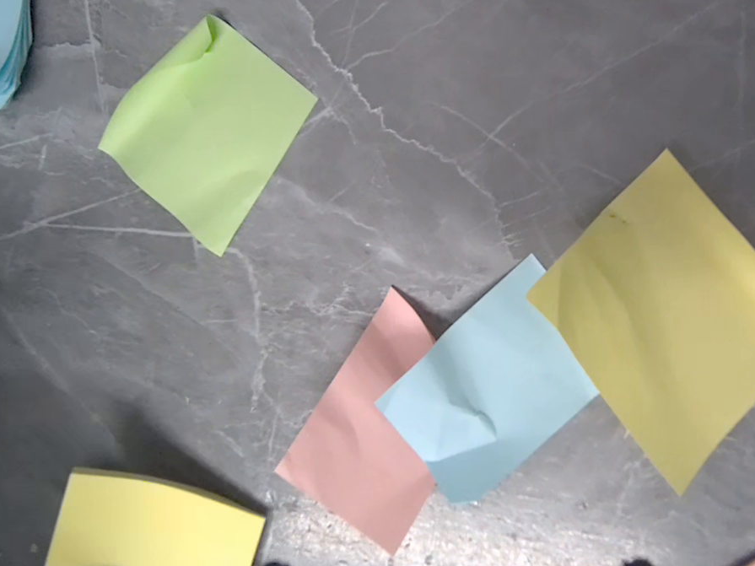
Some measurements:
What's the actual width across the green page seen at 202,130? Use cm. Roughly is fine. about 7 cm
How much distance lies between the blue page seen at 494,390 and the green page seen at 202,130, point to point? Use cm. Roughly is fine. about 16 cm
